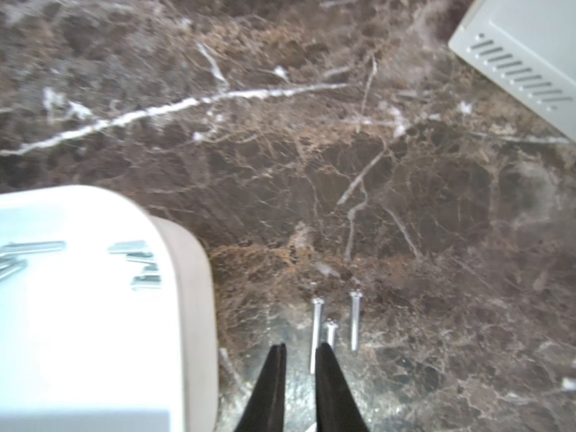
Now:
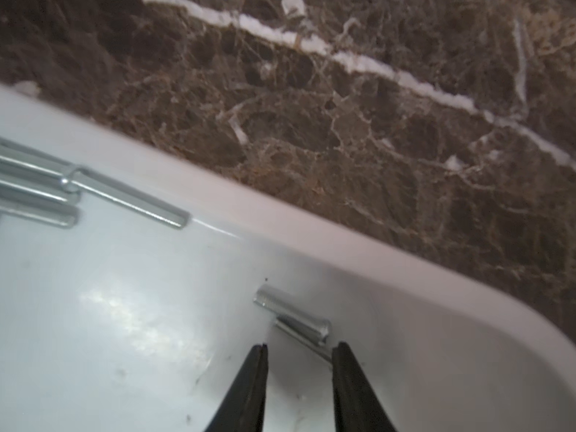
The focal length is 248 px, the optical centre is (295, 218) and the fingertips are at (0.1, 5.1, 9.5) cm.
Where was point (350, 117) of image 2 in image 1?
[131, 147]
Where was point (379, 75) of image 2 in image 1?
[138, 117]
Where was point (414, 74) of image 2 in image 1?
[156, 106]
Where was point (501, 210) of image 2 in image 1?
[239, 144]
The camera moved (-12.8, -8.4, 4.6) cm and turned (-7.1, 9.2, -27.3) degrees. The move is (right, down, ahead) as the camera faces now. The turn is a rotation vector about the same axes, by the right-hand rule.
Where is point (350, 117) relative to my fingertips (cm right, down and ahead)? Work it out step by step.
Same point in image 1: (131, 147)
Lens distortion: small
Without the rotation = (131, 147) rotated by (7.1, -9.2, 27.3) degrees = (126, 9)
Disparity in x = 126 - 350 = -224 px
Pixels from centre = 126 - 295 = -169 px
Depth = (focal length * move right - pixels from centre * move ahead) / disparity = (248 * (-12.8) - (-169) * 4.6) / (-224) = (-3174.4 - (-777.4)) / (-224) = -2397 / (-224) = 10.7 cm
Right of the camera ~ 2.3 cm
Down from the camera ~ -4.1 cm
From the fingertips = (right, down, depth) - fingertips = (2.3, -4.1, 10.7) - (0.1, 5.1, 9.5) = (2.2, -9.2, 1.2) cm
Between the fingers? no
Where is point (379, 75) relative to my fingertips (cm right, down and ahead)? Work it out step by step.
Same point in image 1: (138, 117)
Lens distortion: small
Without the rotation = (138, 117) rotated by (7.1, -9.2, 27.3) degrees = (149, -20)
Disparity in x = 149 - 379 = -230 px
Pixels from centre = 149 - 295 = -146 px
Depth = (focal length * move right - pixels from centre * move ahead) / disparity = (248 * (-12.8) - (-146) * 4.6) / (-230) = (-3174.4 - (-671.6)) / (-230) = -2502.8 / (-230) = 10.9 cm
Right of the camera ~ 3.7 cm
Down from the camera ~ -5.9 cm
From the fingertips = (right, down, depth) - fingertips = (3.7, -5.9, 10.9) - (0.1, 5.1, 9.5) = (3.6, -11.0, 1.4) cm
Between the fingers? no
